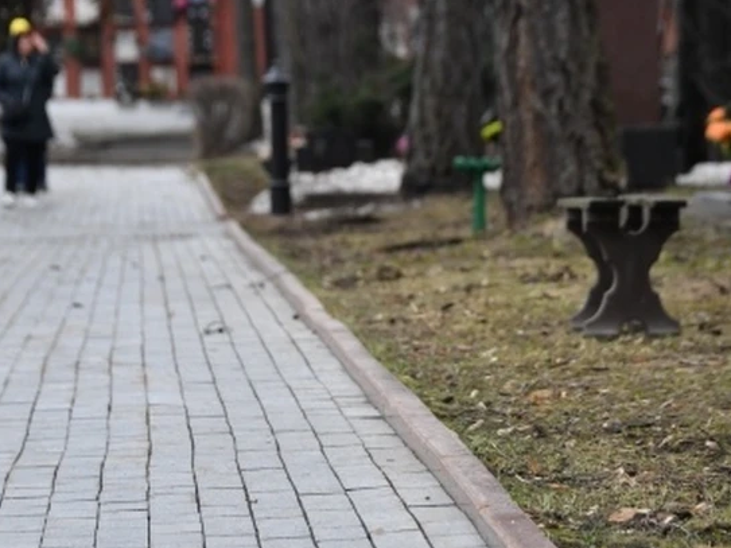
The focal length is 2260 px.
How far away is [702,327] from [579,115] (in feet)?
20.6

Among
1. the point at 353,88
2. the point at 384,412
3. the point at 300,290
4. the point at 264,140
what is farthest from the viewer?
the point at 264,140

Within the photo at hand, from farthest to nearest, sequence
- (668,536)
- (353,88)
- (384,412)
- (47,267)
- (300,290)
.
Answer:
(353,88) > (47,267) > (300,290) > (384,412) > (668,536)

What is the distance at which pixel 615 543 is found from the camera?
660cm

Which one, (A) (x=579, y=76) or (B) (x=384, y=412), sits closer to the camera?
(B) (x=384, y=412)

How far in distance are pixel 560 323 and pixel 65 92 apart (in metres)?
54.2

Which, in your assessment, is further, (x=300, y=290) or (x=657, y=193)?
(x=657, y=193)

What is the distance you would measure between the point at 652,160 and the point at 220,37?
4306 centimetres

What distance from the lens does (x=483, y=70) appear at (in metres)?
25.3

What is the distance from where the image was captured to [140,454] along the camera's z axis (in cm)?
862

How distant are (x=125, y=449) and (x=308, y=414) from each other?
97 cm

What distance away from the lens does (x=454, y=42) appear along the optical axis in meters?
23.1

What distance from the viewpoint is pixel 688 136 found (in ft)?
80.3

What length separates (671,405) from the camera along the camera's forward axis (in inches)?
356

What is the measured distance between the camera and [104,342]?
12192 mm

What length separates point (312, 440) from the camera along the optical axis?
878cm

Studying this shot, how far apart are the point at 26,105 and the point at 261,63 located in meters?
38.9

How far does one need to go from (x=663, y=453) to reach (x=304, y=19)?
87.1 ft

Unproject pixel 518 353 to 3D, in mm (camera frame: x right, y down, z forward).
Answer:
(737, 382, 10823)

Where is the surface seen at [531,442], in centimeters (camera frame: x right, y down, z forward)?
(61, 62, 834)

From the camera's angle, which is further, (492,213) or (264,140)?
(264,140)

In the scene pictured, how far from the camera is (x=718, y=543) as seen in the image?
6.59 metres

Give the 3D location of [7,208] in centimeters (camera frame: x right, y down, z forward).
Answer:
(-375, -69, 2381)
